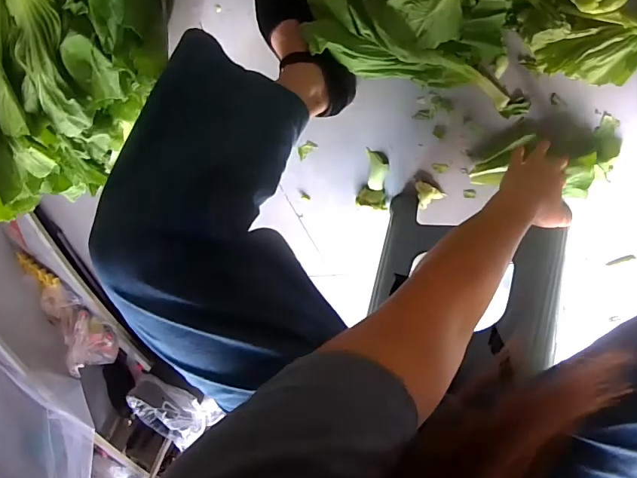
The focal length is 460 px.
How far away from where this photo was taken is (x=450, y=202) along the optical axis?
73.5cm

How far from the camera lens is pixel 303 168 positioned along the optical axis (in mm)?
825

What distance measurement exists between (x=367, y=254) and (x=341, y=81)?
351mm

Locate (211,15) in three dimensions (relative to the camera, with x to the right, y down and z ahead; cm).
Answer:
(-19.4, -34.6, 67.6)

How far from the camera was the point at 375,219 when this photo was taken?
0.796m

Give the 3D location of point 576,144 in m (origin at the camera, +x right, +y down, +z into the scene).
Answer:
(0.367, -0.137, 0.581)

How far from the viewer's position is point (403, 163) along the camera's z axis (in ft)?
2.333

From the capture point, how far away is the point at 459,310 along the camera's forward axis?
362mm

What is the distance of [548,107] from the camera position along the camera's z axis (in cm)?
55.5

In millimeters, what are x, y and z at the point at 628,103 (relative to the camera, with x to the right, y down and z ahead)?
(407, -183, 497)

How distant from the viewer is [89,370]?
5.950 feet

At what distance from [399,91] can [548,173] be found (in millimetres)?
259

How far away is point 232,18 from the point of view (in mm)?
648

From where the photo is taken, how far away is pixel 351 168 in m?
0.766
